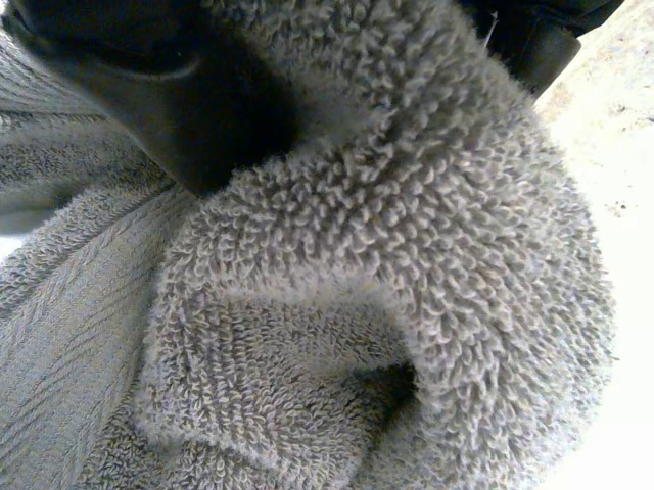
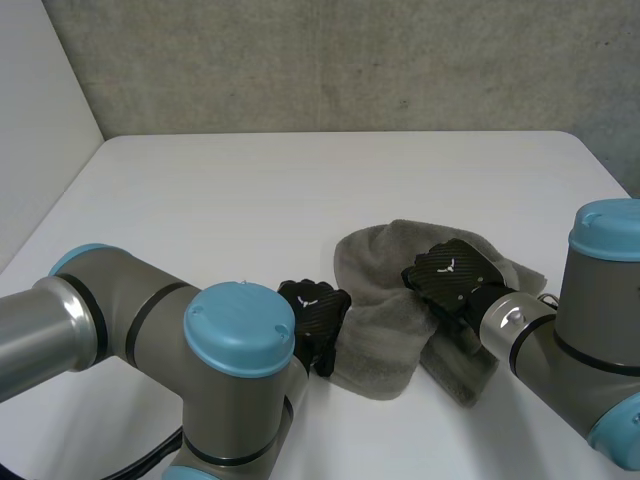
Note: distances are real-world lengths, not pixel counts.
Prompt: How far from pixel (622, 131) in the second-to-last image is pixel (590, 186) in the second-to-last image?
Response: ~3.2 inches

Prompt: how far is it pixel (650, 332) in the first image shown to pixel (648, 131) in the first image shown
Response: ~11.0 inches

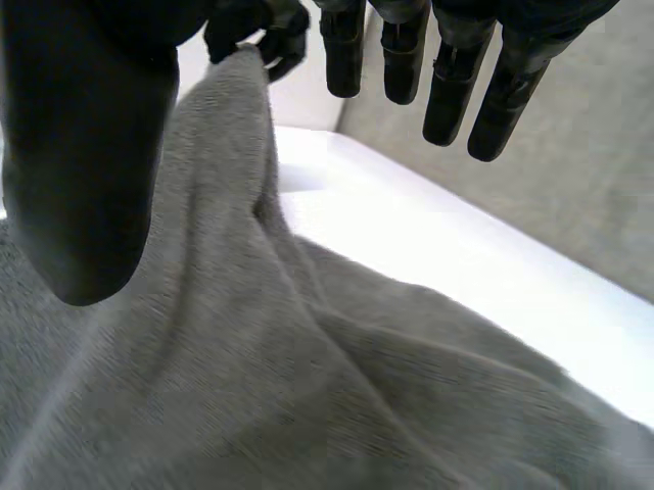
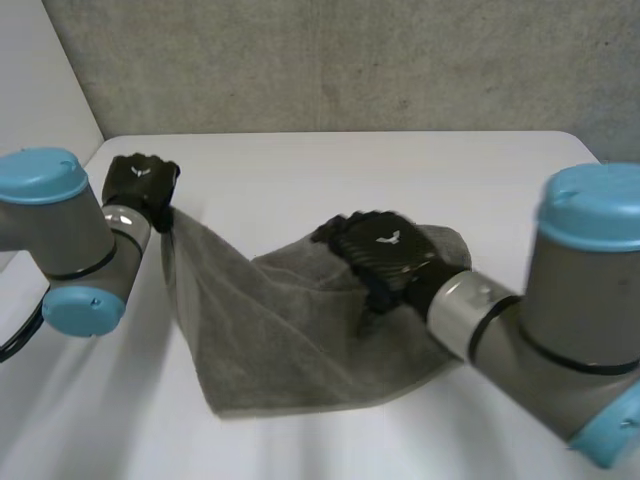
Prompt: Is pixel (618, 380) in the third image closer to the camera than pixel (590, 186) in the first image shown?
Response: Yes

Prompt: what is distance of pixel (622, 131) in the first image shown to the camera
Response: ~21.9 inches

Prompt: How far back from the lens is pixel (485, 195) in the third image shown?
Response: ~28.8 inches

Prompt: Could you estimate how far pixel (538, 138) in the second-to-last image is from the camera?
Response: ~25.8 inches

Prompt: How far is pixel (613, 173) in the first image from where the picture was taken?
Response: ~22.3 inches

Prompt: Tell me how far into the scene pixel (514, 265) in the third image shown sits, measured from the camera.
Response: ~21.2 inches

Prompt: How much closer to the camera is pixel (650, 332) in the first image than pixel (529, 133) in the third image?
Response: 4.1 inches

